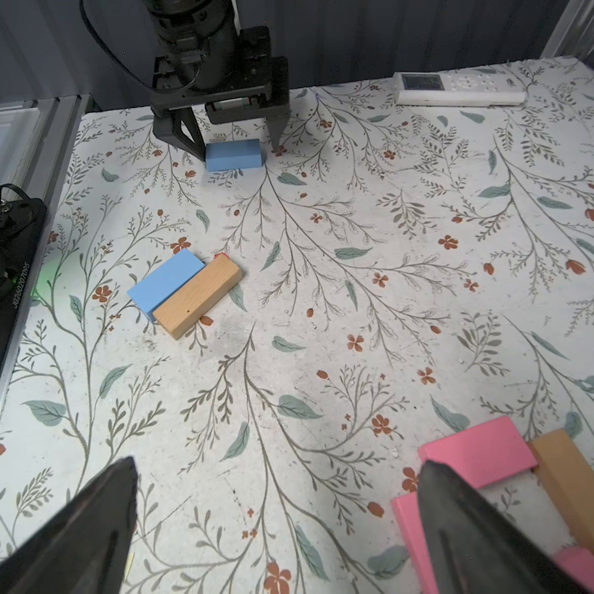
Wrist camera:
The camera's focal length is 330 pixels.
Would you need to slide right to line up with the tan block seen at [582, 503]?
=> Yep
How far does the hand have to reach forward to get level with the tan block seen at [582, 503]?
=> 0.057m
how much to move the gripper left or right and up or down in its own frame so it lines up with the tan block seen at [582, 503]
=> Right by 0.169m / down by 0.096m
